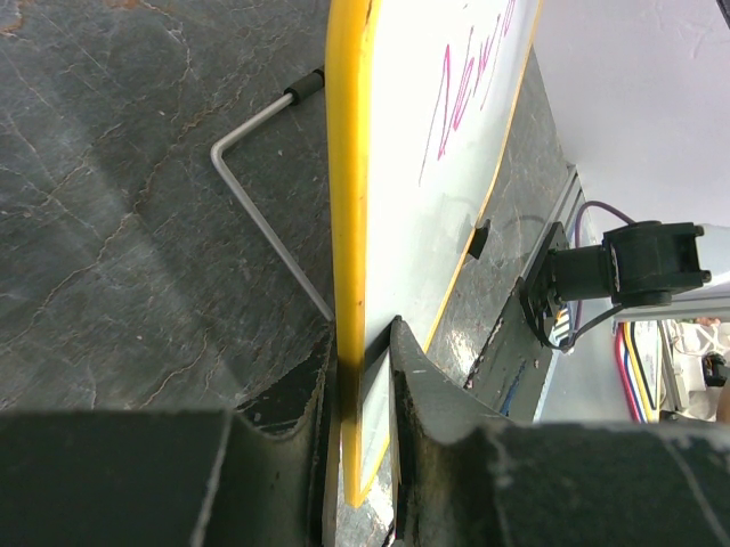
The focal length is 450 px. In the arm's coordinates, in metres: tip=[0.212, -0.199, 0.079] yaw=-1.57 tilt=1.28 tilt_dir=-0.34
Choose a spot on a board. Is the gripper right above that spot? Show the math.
Board: pixel (424, 74)
Where the gripper would land: (236, 347)
Offset right in the image ≈ -0.043 m (as if seen from straight overhead; perspective puts the point's pixel right of the landing spot)
Offset up in the image ≈ 0.045 m
Image right, in the arm's axes = (cos(yaw), sin(yaw)) = (cos(-1.57), sin(-1.57)) = (0.001, -1.000)
Image up, in the arm's axes = (-sin(yaw), cos(yaw)) = (1.000, 0.001)
Move = offset right × image right + offset up × image up = -0.043 × (0.001, -1.000) + 0.045 × (1.000, 0.001) = (0.045, 0.043) m
Target = tip + move = (0.212, -0.199) + (0.045, 0.043) = (0.257, -0.156) m
Distance to move = √(0.045² + 0.043²) = 0.062 m
Lined up (within 0.02 m)? 0.062 ≥ 0.02, so no
